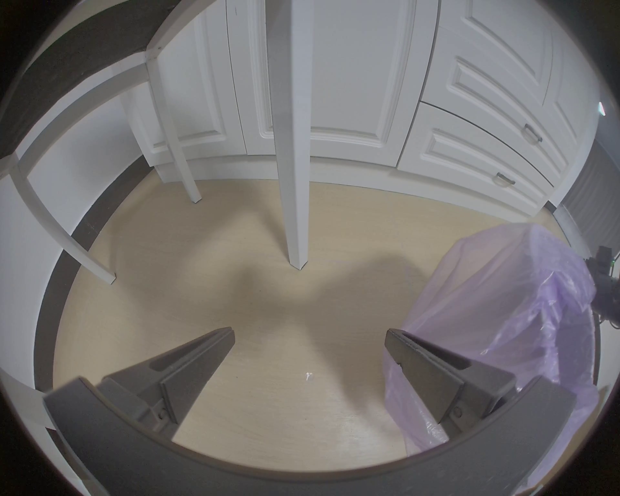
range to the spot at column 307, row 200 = 196 millimetres
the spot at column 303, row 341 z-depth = 239 millimetres
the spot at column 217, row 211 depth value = 401 millimetres
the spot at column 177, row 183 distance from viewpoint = 483 millimetres
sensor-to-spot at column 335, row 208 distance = 413 millimetres
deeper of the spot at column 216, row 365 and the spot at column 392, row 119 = The spot at column 392, row 119
